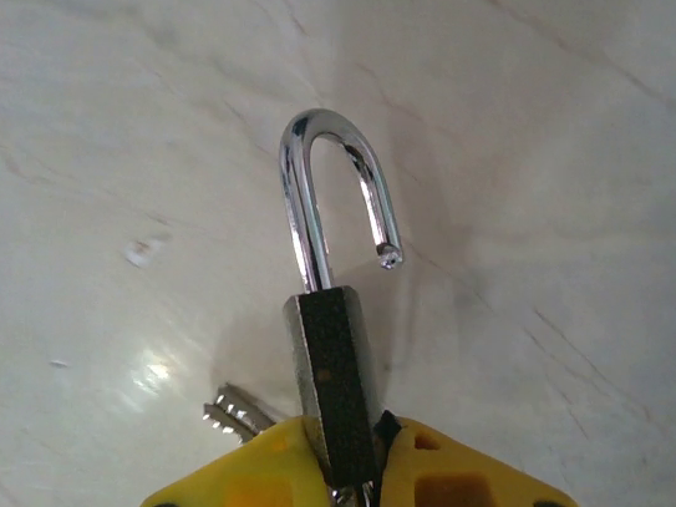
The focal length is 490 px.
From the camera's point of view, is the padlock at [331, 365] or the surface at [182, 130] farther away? surface at [182, 130]
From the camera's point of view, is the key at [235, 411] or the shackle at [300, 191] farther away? key
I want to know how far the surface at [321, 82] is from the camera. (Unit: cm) 10.6
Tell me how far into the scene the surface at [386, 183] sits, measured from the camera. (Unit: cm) 10.4
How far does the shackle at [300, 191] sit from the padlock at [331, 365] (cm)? 2.8
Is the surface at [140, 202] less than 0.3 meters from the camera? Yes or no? yes
